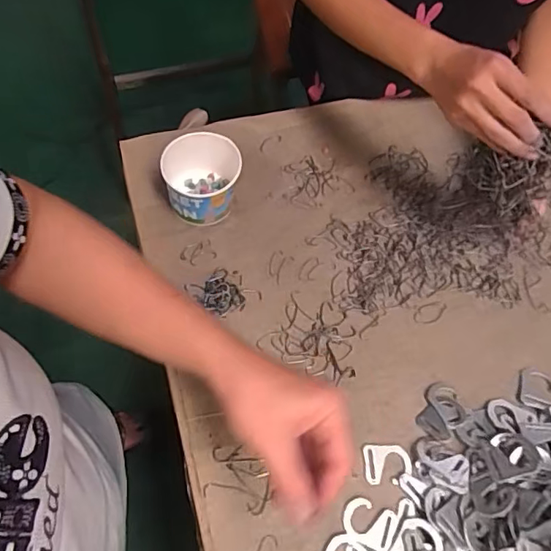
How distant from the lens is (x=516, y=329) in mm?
606

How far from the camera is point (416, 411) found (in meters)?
0.551

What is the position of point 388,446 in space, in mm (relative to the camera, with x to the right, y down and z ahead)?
(105, 161, 533)

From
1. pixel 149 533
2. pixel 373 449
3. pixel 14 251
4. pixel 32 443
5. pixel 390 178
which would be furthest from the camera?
pixel 149 533

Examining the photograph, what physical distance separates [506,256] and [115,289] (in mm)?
481

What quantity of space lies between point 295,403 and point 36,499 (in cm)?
16.2

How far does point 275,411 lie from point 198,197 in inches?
11.45

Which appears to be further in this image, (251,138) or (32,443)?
(251,138)

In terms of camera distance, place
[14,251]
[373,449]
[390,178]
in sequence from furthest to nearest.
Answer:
[390,178], [373,449], [14,251]

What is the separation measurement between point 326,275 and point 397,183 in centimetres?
17.2

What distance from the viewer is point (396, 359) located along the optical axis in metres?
0.578

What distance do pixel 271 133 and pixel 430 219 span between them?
0.779 feet

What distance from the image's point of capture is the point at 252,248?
2.046 feet

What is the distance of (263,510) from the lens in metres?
0.494

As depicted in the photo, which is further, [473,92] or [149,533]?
[149,533]

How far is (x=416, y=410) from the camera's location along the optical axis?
55.2 cm

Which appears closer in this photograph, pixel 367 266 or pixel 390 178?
pixel 367 266

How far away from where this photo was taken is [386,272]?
0.622m

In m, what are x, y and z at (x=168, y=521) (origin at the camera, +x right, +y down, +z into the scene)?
(-0.229, 0.509, 1.130)

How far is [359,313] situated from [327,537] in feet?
0.723

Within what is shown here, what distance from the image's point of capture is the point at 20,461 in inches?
10.57

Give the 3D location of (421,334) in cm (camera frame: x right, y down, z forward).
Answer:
(15.6, 6.1, 59.4)

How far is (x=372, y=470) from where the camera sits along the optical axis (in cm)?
52.1
